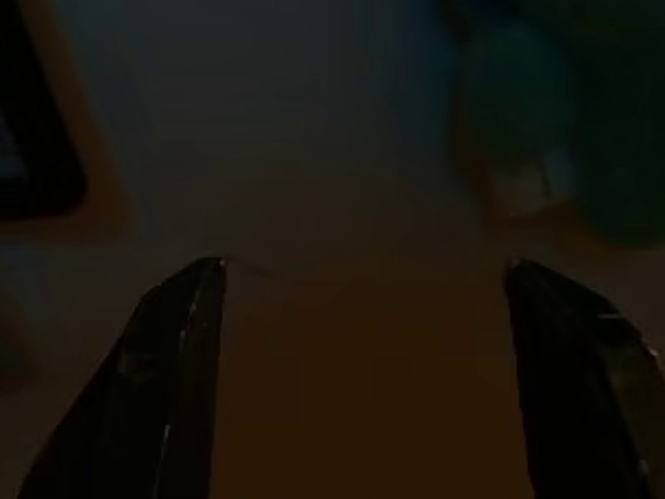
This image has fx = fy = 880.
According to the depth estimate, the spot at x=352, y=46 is 7 inches from the camera.
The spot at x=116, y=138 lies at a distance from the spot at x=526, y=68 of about 3 inches.
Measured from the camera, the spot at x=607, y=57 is 6 inches away.
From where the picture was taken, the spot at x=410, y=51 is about 7 inches away.
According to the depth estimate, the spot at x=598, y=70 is 6 inches from the camera.
